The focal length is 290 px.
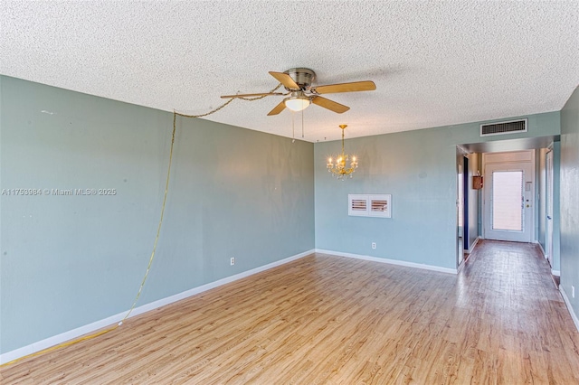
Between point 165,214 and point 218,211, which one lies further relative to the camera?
point 218,211

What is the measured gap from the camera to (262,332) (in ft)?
10.1

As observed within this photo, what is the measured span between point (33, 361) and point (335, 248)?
4998mm

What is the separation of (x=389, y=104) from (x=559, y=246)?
357 cm

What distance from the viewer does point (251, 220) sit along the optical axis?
198 inches

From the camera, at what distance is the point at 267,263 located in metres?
5.34

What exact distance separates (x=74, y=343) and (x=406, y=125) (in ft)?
17.1

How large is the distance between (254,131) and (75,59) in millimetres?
3005

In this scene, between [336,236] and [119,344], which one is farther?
[336,236]

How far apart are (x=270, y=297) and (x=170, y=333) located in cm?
137

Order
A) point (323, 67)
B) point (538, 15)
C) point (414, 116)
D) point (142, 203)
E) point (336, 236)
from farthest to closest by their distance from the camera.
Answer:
1. point (336, 236)
2. point (414, 116)
3. point (142, 203)
4. point (323, 67)
5. point (538, 15)

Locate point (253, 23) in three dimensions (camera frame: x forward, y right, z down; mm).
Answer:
(1847, -226, -1066)

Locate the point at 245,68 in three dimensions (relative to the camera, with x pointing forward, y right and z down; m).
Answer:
(2.51, -0.38, -1.07)

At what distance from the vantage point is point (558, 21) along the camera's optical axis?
1807mm

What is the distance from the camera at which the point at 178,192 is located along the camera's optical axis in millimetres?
3955

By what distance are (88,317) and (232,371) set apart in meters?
1.80

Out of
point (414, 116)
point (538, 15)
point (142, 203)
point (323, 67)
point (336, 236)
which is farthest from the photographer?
point (336, 236)

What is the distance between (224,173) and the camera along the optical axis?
458 centimetres

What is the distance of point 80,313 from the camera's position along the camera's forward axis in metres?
3.05

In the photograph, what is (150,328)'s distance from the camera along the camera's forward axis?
3166 millimetres

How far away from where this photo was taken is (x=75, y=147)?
3039 millimetres

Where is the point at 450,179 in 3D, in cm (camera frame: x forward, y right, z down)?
(498, 275, -22)

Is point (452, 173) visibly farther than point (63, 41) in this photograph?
Yes
